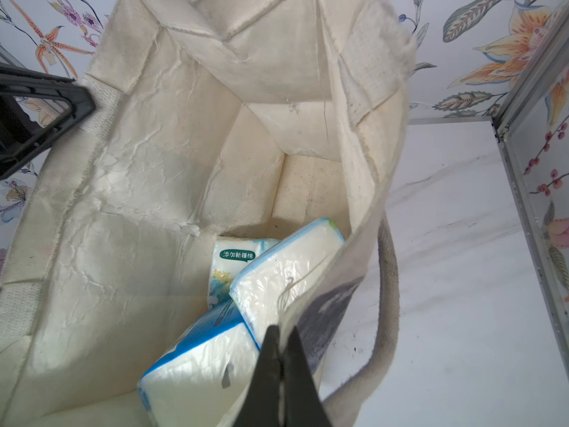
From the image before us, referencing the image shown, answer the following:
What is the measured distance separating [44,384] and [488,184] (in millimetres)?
655

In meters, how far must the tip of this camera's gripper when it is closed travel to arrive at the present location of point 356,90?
0.10

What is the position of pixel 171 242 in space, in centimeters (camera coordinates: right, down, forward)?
(-12.4, 2.9, 25.9)

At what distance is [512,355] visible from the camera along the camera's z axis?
34.9 cm

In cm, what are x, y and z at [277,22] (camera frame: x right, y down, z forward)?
(-0.5, -11.3, 14.7)

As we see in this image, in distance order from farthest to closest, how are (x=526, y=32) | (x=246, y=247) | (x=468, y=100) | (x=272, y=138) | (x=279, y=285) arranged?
(x=468, y=100)
(x=526, y=32)
(x=272, y=138)
(x=246, y=247)
(x=279, y=285)

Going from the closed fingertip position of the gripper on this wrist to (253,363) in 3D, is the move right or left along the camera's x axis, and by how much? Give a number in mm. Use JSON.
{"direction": "left", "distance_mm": 20}

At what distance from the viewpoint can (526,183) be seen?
1.587ft

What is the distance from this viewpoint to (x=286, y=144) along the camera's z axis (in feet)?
1.04

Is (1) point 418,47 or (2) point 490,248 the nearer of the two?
(2) point 490,248

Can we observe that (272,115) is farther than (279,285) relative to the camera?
Yes

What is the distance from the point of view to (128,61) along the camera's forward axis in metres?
0.17

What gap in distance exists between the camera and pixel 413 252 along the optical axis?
0.43 metres

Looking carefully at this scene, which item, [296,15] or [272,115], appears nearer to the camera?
[296,15]

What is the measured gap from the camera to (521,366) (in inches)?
13.46

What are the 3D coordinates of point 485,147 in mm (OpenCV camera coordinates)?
(408, -124, 487)

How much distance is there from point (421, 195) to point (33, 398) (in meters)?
0.57

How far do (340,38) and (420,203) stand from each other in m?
0.44

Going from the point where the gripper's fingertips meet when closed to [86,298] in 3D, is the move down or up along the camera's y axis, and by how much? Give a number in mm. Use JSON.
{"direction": "down", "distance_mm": 21}

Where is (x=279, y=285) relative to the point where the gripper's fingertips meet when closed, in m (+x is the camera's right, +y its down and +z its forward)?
(-0.003, 0.003, 0.083)

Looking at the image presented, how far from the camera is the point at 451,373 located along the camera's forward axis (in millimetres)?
354

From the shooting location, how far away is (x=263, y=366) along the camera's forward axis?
0.243 feet

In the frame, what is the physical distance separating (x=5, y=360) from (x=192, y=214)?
16.8cm

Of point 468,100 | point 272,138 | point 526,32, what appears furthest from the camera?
point 468,100

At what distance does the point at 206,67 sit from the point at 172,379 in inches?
9.63

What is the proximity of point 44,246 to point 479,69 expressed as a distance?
699 mm

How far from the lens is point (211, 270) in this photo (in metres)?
0.28
